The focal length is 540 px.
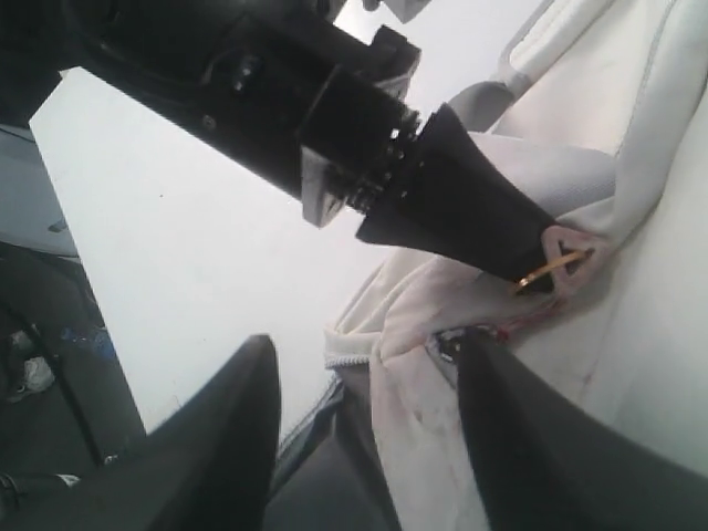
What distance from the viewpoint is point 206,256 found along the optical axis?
1.558 feet

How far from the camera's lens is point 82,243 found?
59.3 cm

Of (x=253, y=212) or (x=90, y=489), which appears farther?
(x=253, y=212)

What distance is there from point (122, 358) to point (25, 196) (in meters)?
1.112

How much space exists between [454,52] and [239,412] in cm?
38.2

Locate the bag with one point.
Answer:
(620,366)

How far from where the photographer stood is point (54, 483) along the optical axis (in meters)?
0.348

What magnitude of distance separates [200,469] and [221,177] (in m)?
0.459

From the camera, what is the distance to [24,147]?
133.7cm

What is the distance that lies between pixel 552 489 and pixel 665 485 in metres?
0.012

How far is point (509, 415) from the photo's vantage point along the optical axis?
0.084 metres

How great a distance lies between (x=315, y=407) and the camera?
34.5cm

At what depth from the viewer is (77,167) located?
2.207ft

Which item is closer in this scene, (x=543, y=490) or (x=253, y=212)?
(x=543, y=490)

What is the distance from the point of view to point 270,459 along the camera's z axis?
11.1 cm

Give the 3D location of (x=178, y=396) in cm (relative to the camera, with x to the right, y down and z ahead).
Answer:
(-13.3, 11.9, 42.0)

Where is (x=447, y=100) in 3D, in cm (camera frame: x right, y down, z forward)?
(6.9, -10.3, 39.8)

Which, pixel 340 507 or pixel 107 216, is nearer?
pixel 340 507
